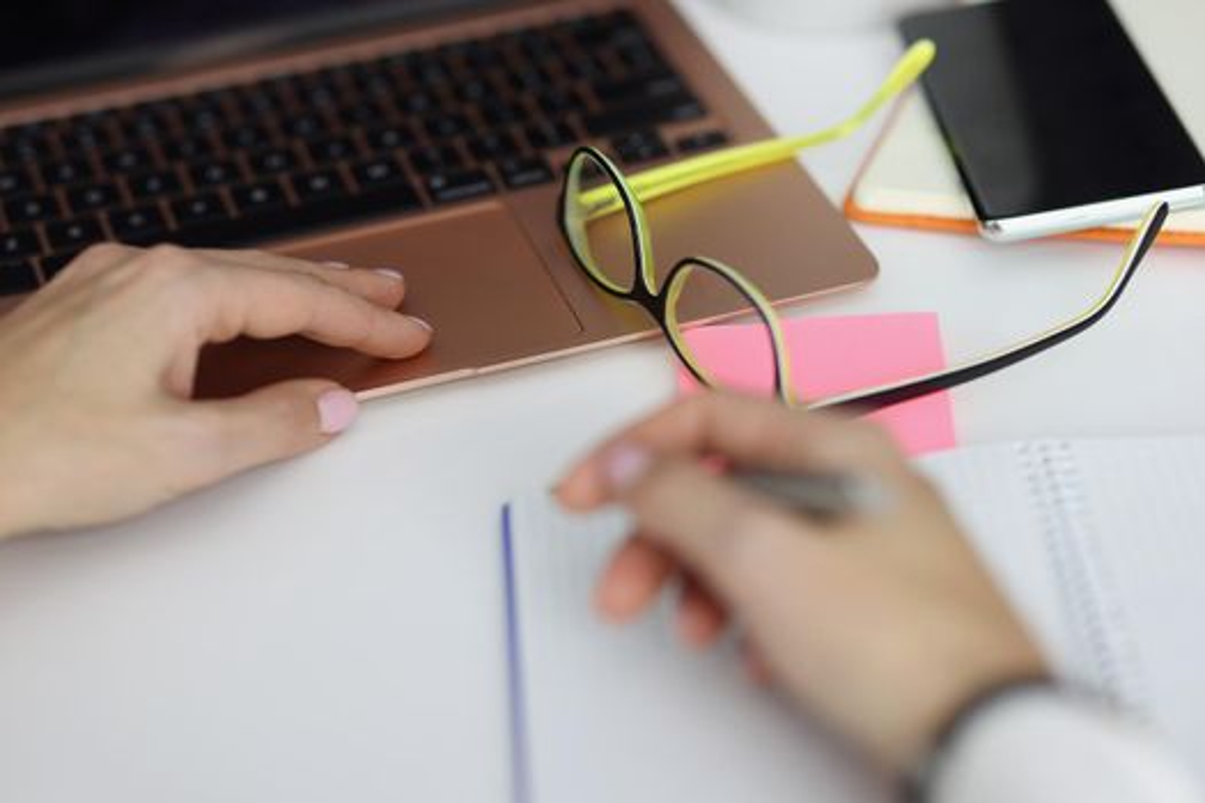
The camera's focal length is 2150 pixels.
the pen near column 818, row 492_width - 1.0 cm.
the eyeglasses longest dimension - 16.2 cm.
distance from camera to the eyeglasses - 62.6 cm.
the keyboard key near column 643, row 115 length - 3.7 cm.
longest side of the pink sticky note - 7.7 cm.
